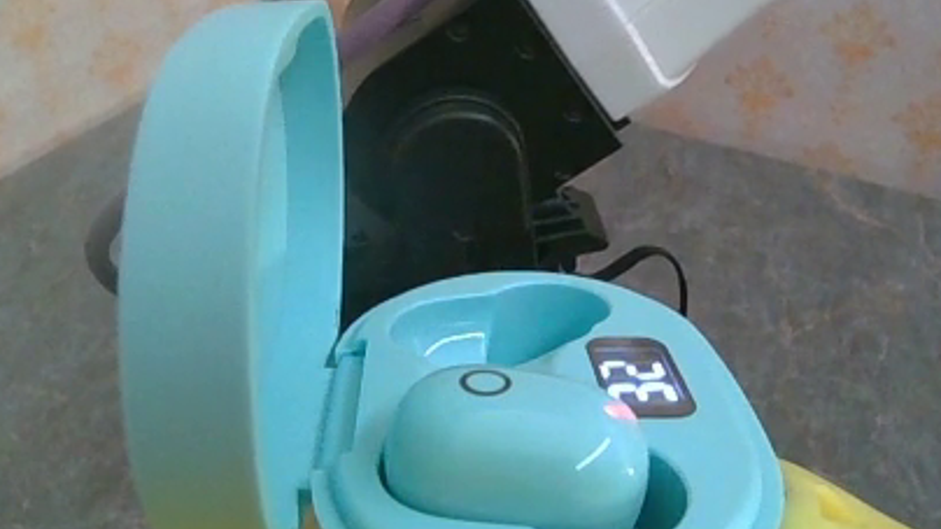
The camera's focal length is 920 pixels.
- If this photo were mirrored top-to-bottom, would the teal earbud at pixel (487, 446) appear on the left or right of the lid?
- right
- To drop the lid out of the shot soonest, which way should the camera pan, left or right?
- right
